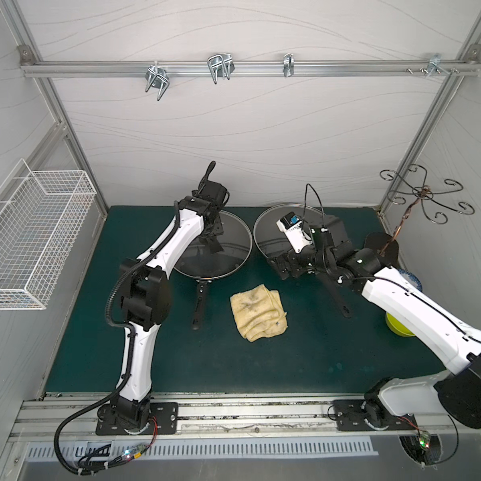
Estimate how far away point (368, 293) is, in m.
0.532
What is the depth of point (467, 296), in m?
0.778
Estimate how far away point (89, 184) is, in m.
0.799
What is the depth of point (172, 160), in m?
1.083
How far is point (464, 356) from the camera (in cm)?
41.8
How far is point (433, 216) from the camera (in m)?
0.763
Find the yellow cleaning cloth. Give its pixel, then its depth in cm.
(259, 312), 92.4 cm
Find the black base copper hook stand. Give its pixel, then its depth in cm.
(418, 190), 84.4 cm
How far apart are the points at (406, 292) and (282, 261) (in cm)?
27.3
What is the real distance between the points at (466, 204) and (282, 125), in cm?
57.9
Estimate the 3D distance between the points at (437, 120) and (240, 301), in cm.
86.3
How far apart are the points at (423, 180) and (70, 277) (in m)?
1.171
